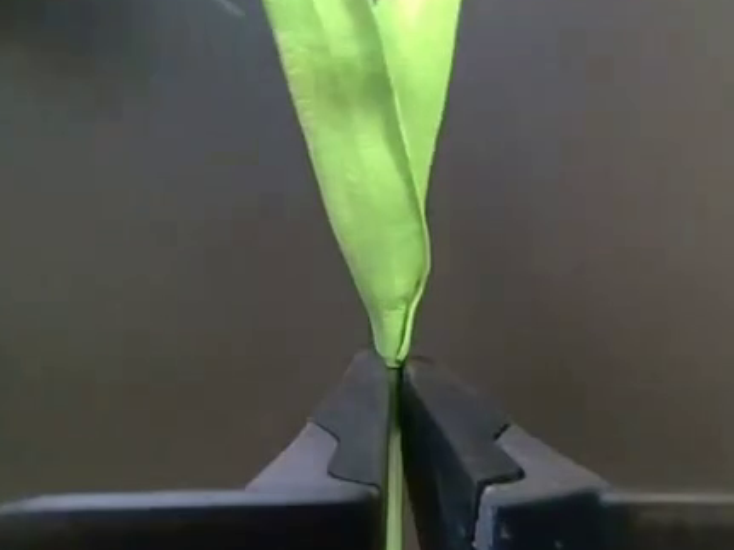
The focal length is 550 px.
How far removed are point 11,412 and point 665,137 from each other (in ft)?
0.893

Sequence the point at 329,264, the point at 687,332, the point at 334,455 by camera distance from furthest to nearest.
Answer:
the point at 329,264 → the point at 687,332 → the point at 334,455

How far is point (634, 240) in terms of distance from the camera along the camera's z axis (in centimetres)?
16.4

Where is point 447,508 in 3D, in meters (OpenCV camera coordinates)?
(0.010, 0.031, 0.072)

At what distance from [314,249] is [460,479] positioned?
138 millimetres

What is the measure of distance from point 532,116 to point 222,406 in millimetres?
146

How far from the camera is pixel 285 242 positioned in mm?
200

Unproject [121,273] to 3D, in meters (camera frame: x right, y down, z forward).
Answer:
(-0.100, -0.001, 0.222)

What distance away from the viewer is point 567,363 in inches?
6.51

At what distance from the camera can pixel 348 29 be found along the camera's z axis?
3.82 inches

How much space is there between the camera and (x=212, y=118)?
216 mm

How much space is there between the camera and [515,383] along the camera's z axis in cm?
16.9

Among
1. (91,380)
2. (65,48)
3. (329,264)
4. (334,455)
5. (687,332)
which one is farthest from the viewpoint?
(65,48)

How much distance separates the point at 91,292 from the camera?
8.92 inches

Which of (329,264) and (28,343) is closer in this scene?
(329,264)

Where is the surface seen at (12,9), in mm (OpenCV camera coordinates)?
(-171, -128, 261)

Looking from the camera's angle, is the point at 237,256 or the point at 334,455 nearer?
the point at 334,455

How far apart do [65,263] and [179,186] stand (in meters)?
0.065

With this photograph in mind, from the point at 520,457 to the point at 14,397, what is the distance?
0.243m

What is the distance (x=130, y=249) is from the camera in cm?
22.2

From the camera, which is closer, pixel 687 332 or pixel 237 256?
pixel 687 332

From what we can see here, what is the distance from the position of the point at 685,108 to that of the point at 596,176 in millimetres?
31

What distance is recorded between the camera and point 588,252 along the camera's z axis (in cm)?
16.7
